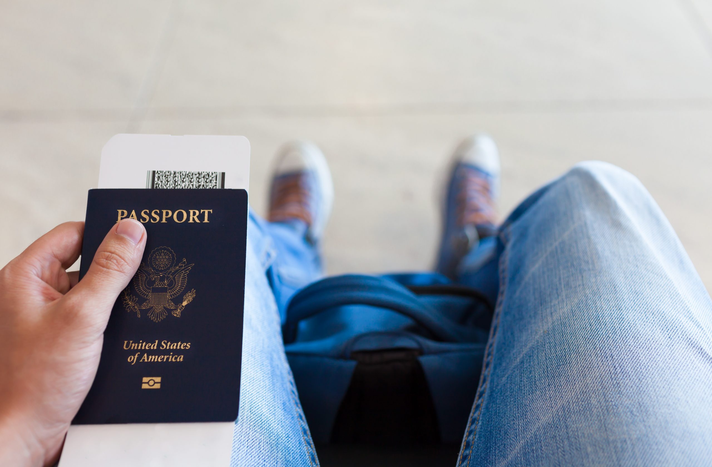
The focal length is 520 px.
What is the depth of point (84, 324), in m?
0.316
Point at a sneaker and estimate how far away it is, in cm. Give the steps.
Pixel: (469, 201)
Edge pixels: (450, 277), (485, 135)
Span in the image = √((485 − 450)² + (277 − 135)²) = 146 px
Real span ≈ 21.1 cm
Distance from the camera = focal length × real span / span in the image = 520 × 21.1 / 146 = 75.2 cm
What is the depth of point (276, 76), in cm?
87.3
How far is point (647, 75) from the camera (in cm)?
86.0
